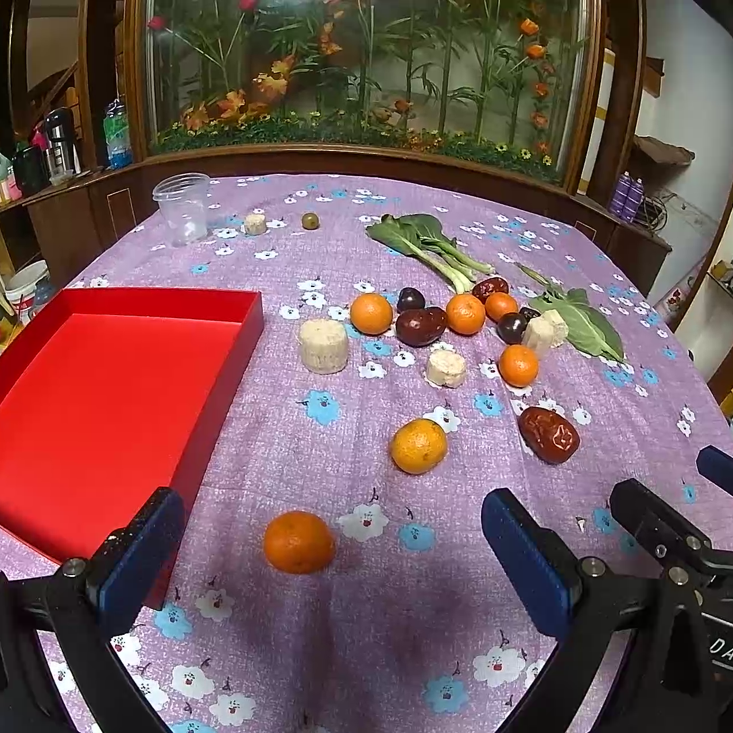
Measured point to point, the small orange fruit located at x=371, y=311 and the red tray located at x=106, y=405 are 8.7in apart.
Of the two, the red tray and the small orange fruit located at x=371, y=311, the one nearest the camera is the red tray.
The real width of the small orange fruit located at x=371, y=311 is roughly 1.4in.
